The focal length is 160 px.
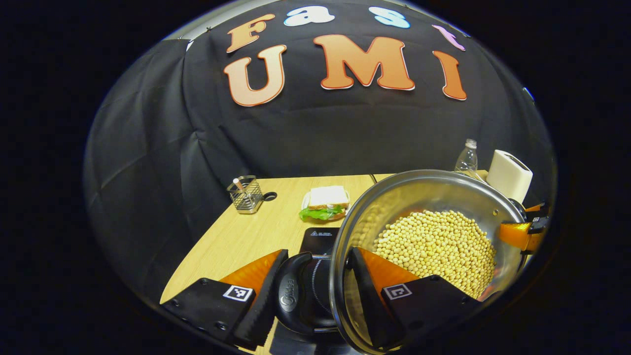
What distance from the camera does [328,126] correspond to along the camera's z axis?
0.584 meters

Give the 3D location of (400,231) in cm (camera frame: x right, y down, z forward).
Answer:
(11.6, 8.0, 18.4)

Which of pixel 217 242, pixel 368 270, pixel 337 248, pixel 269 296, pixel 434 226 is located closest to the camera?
pixel 269 296

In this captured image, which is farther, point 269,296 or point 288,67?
point 288,67

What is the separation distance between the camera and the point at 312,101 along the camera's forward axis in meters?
0.535

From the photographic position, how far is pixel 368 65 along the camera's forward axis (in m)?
0.408

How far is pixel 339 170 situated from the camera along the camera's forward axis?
68.4 centimetres

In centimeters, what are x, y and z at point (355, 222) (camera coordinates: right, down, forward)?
(3.8, 4.6, 14.2)

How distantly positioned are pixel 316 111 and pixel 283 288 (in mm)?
611

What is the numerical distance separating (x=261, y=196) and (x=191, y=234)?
1.598 ft

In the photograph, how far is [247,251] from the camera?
0.324m

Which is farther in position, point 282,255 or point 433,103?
point 433,103

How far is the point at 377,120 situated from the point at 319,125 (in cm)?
22.7

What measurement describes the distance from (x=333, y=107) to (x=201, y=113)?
631 mm

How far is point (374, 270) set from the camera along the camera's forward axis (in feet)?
0.291

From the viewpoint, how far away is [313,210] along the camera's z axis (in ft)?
1.368

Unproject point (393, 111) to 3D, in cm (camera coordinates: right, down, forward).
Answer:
(29.2, -29.2, 49.2)

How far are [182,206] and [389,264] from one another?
81.3cm

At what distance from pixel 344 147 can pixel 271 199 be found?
0.364 meters

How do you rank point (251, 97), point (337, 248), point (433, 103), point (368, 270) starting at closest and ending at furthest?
point (368, 270) → point (337, 248) → point (433, 103) → point (251, 97)

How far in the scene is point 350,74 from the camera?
1.468ft

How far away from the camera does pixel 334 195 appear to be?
0.456 meters

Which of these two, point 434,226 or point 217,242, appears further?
point 217,242
